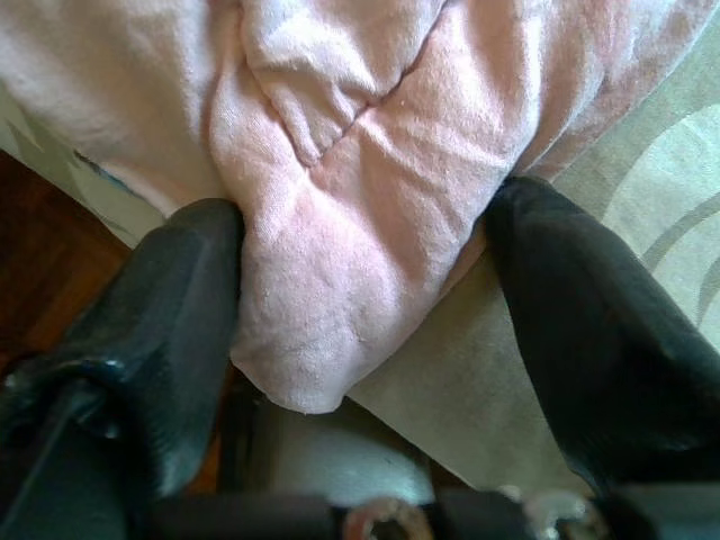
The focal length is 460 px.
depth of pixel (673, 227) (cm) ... 9.3
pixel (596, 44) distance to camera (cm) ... 7.7
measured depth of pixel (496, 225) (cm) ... 8.9
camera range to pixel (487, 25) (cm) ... 8.0
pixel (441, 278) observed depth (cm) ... 9.0
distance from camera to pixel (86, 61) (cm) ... 8.6
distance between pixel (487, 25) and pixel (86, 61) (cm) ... 7.6
